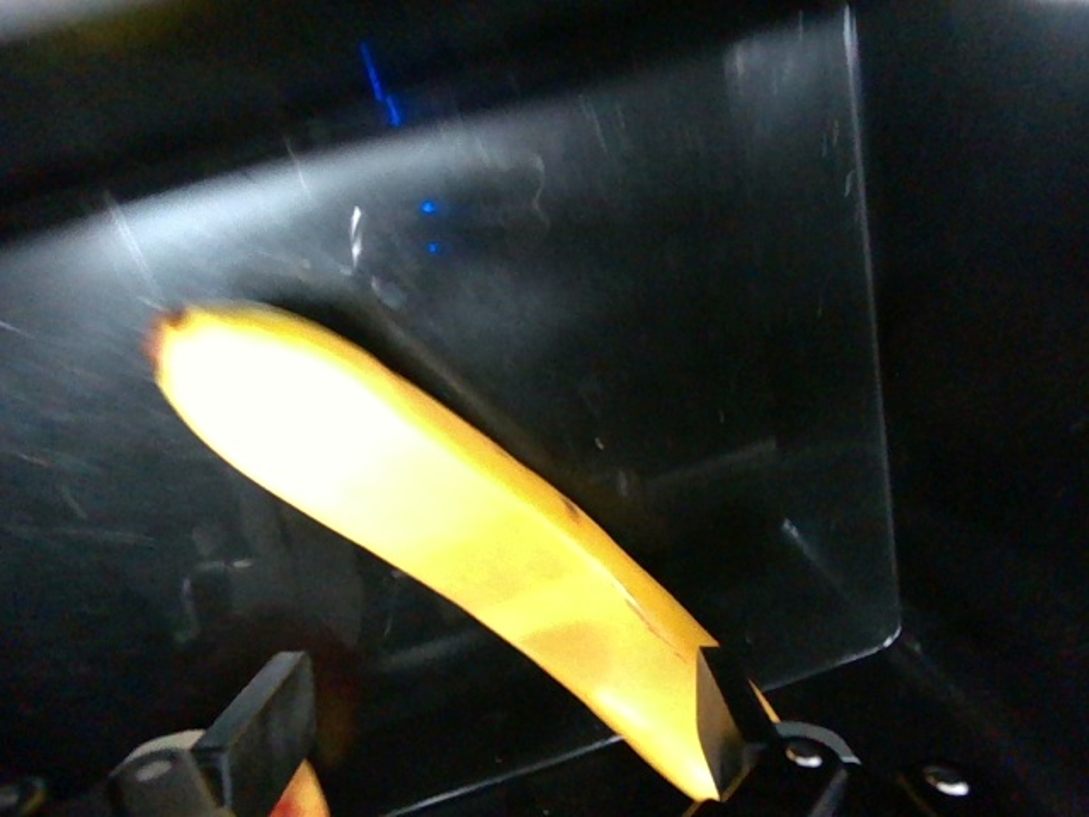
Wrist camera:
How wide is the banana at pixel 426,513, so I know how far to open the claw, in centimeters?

3.9 centimeters

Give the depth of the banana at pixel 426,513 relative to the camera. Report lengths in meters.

0.161 meters

